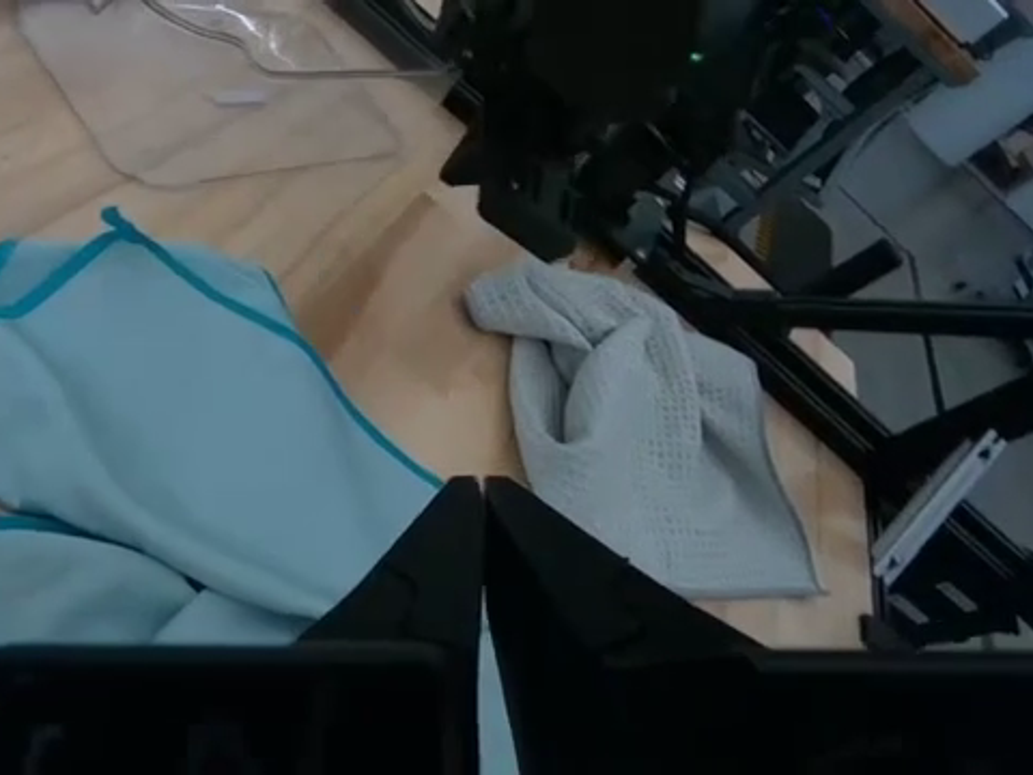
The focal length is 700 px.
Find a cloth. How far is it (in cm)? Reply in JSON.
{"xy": [638, 397], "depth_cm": 45.5}
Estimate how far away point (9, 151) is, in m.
0.34
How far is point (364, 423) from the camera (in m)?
0.36
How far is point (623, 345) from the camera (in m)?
0.46
